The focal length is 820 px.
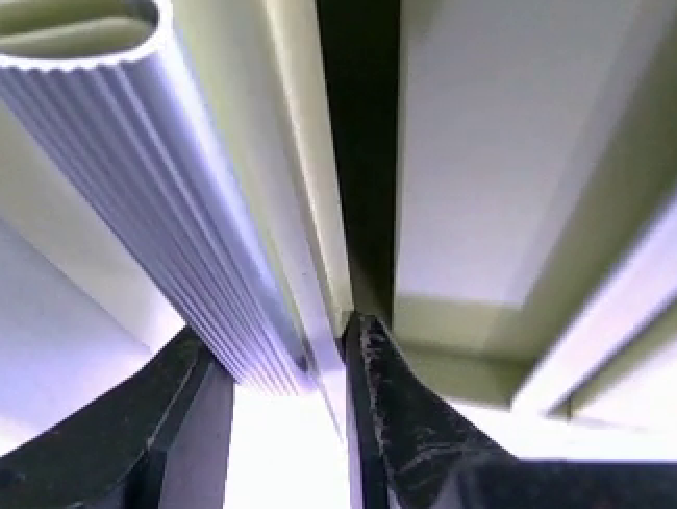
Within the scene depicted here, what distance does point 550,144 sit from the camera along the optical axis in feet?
0.435

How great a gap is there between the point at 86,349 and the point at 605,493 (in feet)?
0.703

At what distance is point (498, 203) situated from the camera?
15.8 centimetres

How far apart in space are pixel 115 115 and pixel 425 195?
0.106m

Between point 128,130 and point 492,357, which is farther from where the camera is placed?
point 492,357

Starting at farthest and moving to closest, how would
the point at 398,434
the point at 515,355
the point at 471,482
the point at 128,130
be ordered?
the point at 515,355
the point at 398,434
the point at 128,130
the point at 471,482

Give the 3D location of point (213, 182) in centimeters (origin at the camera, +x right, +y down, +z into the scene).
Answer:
(-1.1, -0.7, 7.4)

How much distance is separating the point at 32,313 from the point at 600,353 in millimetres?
140

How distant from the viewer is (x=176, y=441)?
86 mm

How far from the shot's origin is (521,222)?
6.41 inches

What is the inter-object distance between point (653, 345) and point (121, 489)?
14.8 centimetres

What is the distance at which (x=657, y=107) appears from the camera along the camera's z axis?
0.115m

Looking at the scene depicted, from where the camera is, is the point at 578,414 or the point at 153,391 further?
the point at 578,414

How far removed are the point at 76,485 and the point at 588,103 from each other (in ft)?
0.284

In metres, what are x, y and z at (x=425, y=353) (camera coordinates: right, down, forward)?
(0.029, 0.033, 0.275)

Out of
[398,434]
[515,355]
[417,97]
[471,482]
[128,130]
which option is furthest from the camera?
[515,355]

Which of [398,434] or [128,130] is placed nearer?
[128,130]

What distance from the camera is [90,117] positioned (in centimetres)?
6.1

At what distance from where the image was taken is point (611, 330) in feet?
0.606

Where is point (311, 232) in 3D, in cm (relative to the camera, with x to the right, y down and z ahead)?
(-0.3, -0.3, 9.9)

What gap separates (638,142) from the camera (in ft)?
0.408

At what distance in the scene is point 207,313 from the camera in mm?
104

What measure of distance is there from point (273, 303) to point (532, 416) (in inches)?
7.43
